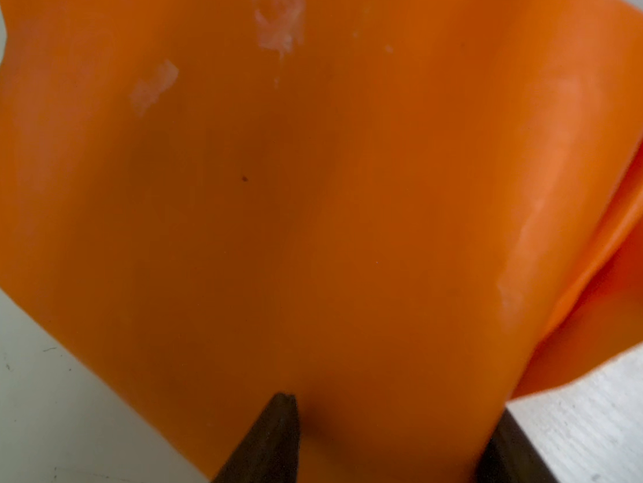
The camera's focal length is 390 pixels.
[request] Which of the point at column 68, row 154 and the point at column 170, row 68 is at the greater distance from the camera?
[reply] Of the point at column 68, row 154 and the point at column 170, row 68, the camera is farther from the point at column 68, row 154.
